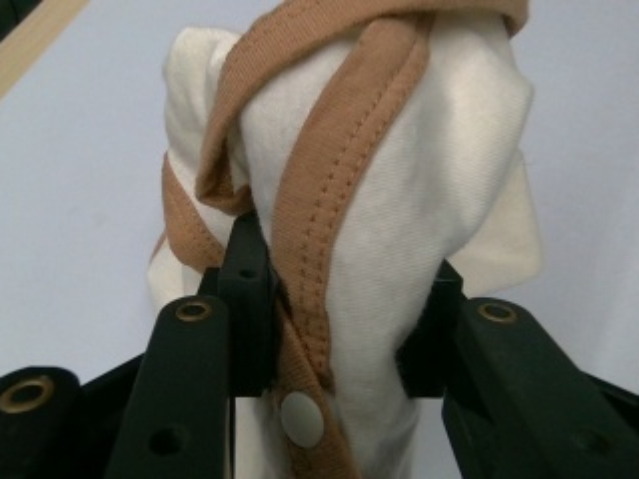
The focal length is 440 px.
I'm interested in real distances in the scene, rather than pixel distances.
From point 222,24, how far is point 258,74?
22.3cm

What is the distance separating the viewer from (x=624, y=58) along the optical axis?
206 mm

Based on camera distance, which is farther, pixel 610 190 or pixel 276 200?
pixel 610 190

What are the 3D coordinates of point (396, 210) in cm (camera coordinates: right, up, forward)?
(1.2, 0.5, 7.1)

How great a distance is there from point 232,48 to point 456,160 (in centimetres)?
4.5

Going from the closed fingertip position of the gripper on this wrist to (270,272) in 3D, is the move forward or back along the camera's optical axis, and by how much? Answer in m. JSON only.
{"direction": "back", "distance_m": 0.031}

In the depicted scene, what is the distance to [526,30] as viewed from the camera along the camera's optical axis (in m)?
0.22

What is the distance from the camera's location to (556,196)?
181 millimetres

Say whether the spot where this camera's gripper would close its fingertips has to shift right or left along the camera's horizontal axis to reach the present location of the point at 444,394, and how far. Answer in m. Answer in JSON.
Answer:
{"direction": "right", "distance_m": 0.022}

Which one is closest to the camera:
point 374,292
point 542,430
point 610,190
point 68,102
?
point 542,430

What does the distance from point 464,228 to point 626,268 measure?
12.1 cm

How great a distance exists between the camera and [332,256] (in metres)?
0.07

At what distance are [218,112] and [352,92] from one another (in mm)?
26

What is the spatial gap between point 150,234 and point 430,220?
0.17 metres

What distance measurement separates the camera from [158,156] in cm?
22.9

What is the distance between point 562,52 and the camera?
0.21 m

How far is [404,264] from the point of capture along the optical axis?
0.07 meters

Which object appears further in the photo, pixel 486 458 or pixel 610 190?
pixel 610 190

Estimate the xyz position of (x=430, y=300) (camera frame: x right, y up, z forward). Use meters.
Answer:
(0.020, -0.011, 0.082)

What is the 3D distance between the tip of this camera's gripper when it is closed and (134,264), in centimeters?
12.7

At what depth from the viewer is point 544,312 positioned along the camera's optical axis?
0.16 metres

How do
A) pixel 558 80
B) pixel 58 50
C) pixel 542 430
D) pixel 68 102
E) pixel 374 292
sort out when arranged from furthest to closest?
1. pixel 58 50
2. pixel 68 102
3. pixel 558 80
4. pixel 374 292
5. pixel 542 430

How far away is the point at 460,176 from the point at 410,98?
1.7cm

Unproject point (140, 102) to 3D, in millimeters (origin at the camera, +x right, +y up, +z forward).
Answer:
(-107, 82, 252)

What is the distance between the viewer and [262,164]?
0.08 metres

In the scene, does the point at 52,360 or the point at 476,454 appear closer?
the point at 476,454

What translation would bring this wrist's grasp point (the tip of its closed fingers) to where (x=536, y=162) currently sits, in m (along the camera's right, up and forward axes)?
(0.090, 0.040, 0.075)
